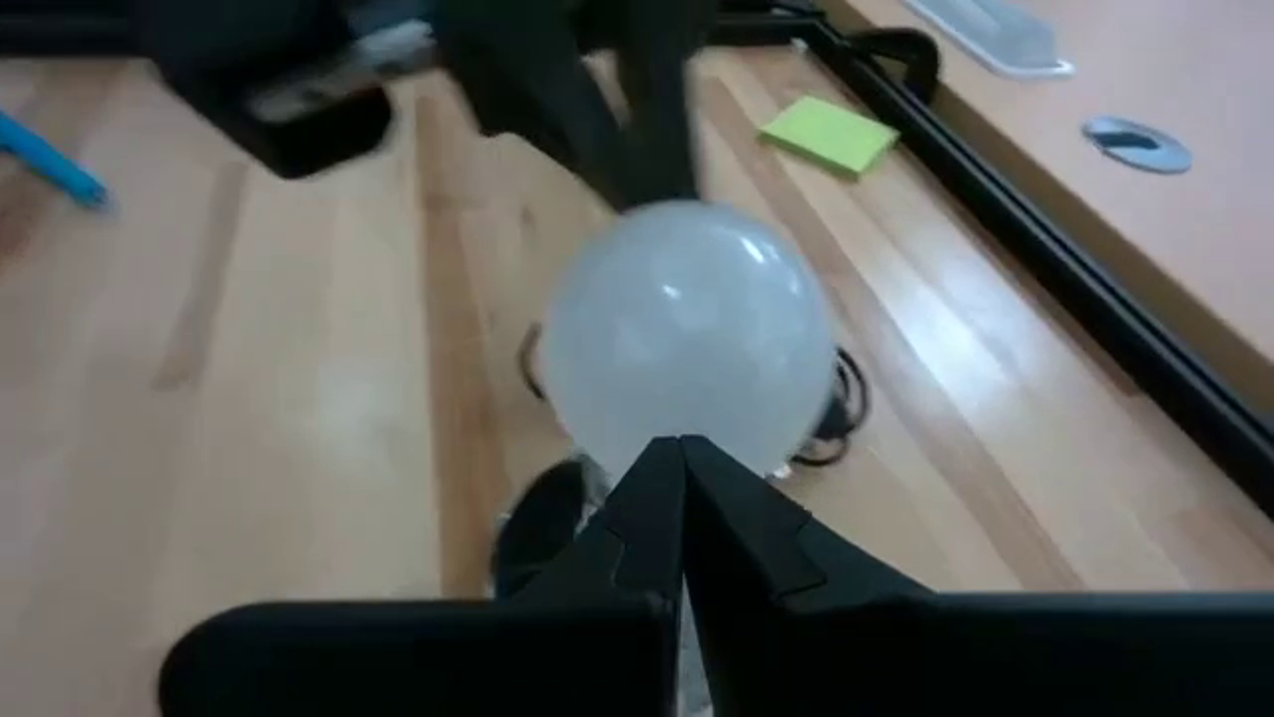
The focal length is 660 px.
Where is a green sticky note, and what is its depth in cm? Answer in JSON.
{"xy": [821, 130], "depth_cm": 44.7}
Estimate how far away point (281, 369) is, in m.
0.28
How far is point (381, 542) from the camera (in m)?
0.23
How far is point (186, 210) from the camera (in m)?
0.34
